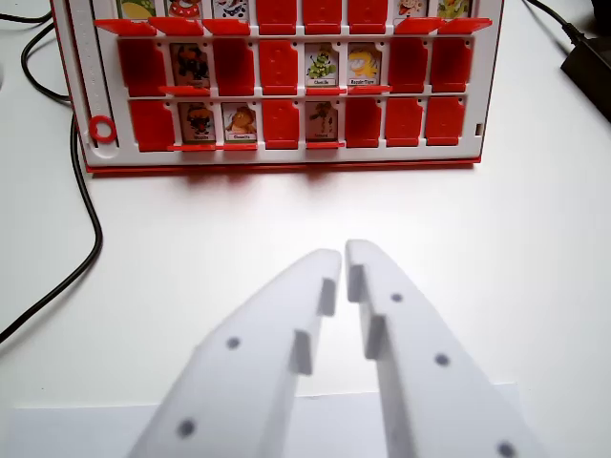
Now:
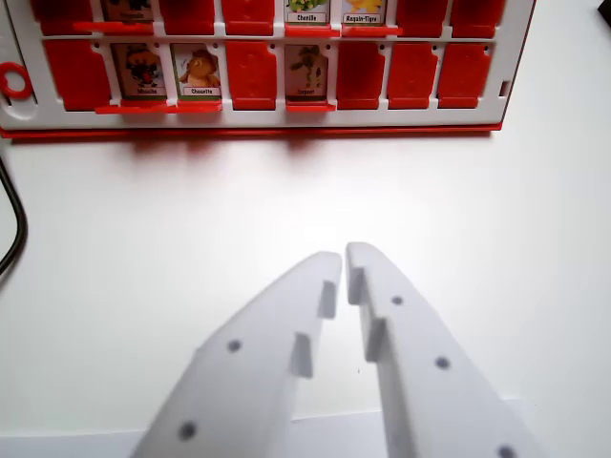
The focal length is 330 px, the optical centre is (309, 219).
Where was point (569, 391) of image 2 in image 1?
[560, 378]
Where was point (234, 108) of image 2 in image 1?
[266, 148]
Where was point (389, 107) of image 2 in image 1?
[387, 145]
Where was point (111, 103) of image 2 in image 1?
[174, 145]
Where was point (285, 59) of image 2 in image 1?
[306, 112]
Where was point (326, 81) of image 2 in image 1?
[336, 127]
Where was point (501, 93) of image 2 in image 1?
[477, 133]
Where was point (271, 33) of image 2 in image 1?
[295, 93]
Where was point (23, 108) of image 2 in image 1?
[107, 149]
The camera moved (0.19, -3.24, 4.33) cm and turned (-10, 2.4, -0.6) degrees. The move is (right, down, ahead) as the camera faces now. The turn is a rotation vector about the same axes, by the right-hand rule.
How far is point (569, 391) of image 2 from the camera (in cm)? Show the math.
Match in image 1: (560, 378)
Lens distortion: small
Corrected for the turn = (560, 378) rotated by (10, -2.4, 0.6) degrees = (523, 311)
Disparity in y = 311 - 391 = -80 px
Pixels from centre = 311 - 219 = 92 px
Depth = (focal length × move down - pixels from centre × move ahead) / disparity = (330 × (-3.24) - 92 × 4.33) / (-80) = (-1069.2 - 398.36) / (-80) = -1467.56 / (-80) = 18.3 cm
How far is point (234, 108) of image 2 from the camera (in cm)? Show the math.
Match in image 1: (266, 148)
Lens distortion: small
Corrected for the turn = (266, 148) rotated by (10, -2.4, 0.6) degrees = (250, 83)
Disparity in y = 83 - 108 = -25 px
Pixels from centre = 83 - 219 = -136 px
Depth = (focal length × move down - pixels from centre × move ahead) / disparity = (330 × (-3.24) - (-136) × 4.33) / (-25) = (-1069.2 - (-588.88)) / (-25) = -480.32 / (-25) = 19.2 cm
